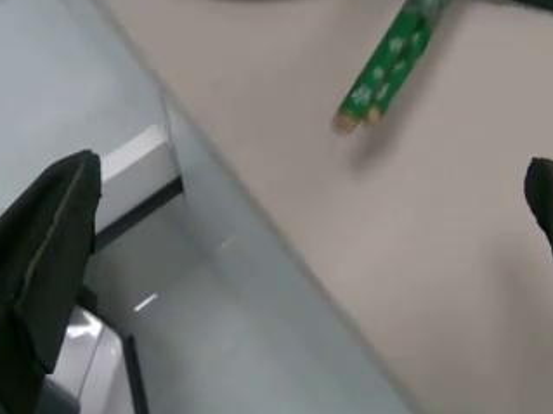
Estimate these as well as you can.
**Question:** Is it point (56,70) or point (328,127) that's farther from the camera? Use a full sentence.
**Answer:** Of point (56,70) and point (328,127), the camera is farther from point (56,70).

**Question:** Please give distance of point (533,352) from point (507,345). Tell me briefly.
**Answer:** Straight-line distance, point (533,352) to point (507,345): 1 cm.

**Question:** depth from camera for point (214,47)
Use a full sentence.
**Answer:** Point (214,47) sits 21 cm from the camera.

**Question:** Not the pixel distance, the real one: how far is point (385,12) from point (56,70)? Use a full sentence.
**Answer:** The distance of point (385,12) from point (56,70) is about 49 cm.

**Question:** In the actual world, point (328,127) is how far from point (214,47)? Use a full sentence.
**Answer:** Going straight from point (328,127) to point (214,47) covers 5 cm.

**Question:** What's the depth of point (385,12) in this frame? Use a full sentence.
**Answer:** Point (385,12) has a depth from the camera of 23 cm.

